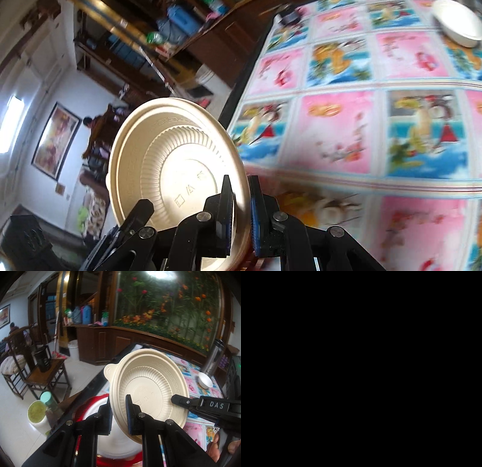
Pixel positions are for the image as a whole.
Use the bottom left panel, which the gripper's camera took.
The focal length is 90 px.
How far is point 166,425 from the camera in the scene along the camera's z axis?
0.207 feet

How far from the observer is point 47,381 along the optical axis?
62.6cm

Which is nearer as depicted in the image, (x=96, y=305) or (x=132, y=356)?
(x=132, y=356)

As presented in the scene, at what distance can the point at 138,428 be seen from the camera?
0.224 ft

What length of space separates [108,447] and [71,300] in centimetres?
221.5

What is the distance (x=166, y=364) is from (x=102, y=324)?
1.415m

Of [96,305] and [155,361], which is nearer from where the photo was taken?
[155,361]

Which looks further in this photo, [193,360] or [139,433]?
[193,360]

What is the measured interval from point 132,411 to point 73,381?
142.5 centimetres

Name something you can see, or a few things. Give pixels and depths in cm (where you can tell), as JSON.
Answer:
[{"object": "small white bowl", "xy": [205, 382]}, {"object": "beige plate", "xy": [148, 385], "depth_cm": 16.4}, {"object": "red-rimmed white plate", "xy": [120, 449], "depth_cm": 16.8}, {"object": "floral tablecloth", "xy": [195, 429]}]

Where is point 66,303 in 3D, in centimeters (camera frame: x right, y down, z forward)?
(-102.8, -137.3, 120.0)

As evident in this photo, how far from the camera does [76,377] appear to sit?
1.393m

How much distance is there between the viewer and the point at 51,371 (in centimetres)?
72.6

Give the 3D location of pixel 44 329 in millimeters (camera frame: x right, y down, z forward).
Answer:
(-2599, -1546, 2186)

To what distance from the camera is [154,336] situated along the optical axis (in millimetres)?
1167

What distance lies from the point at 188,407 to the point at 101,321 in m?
1.555

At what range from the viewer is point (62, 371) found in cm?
92.9

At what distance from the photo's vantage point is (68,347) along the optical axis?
163.4 cm
